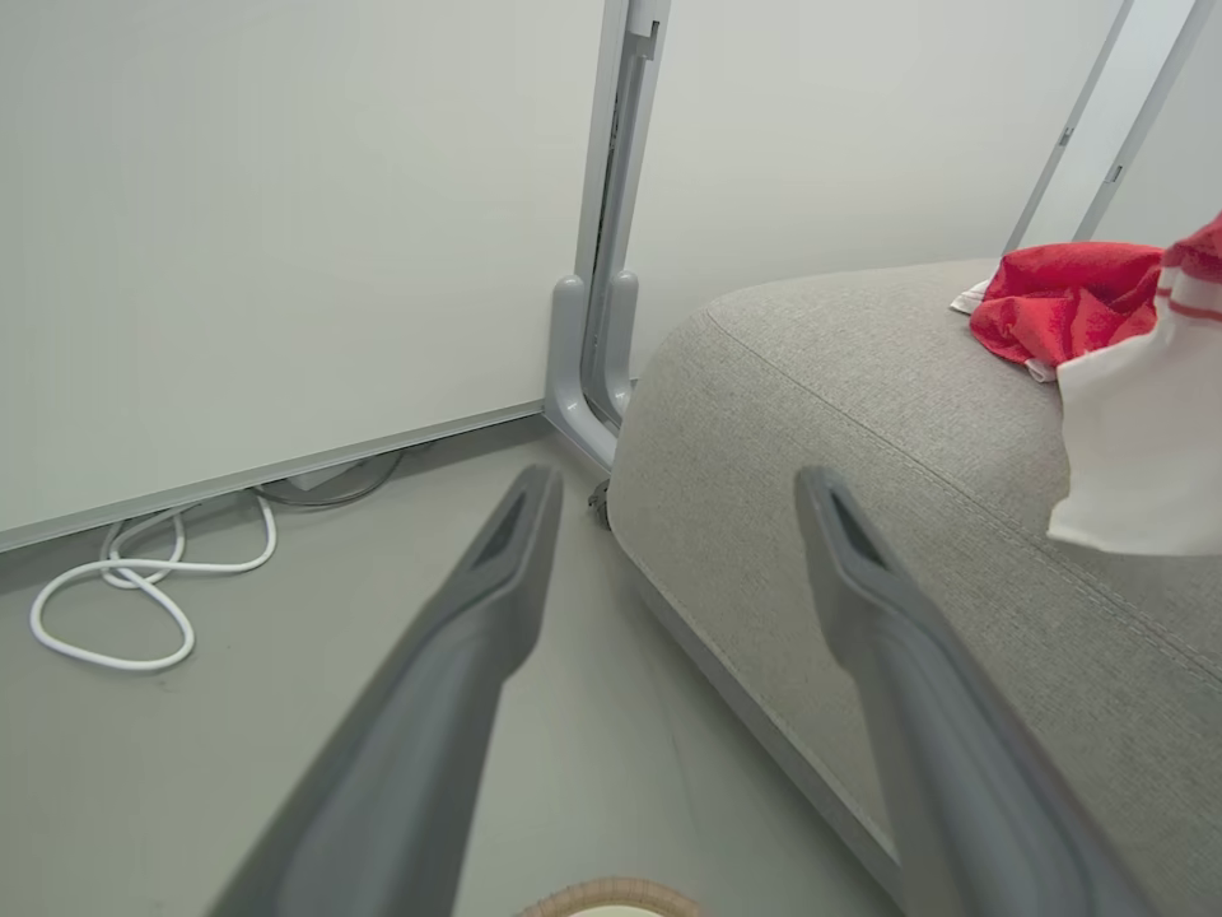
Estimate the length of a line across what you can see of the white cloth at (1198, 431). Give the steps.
Real size ~ 11.1 cm
Opposite edges: (1192, 554), (1207, 283)
Size in the image = sqrt((1207 - 1192)**2 + (554 - 283)**2) = 271 px
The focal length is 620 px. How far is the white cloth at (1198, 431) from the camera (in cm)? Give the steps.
Depth = focal length * real size / size in the image = 620 * 11.1 / 271 = 25.4 cm
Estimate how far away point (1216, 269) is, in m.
0.236
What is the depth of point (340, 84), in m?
0.472
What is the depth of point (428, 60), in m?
0.502
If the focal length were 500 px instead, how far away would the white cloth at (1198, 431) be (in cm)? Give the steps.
Depth = focal length * real size / size in the image = 500 * 11.1 / 271 = 20.5 cm
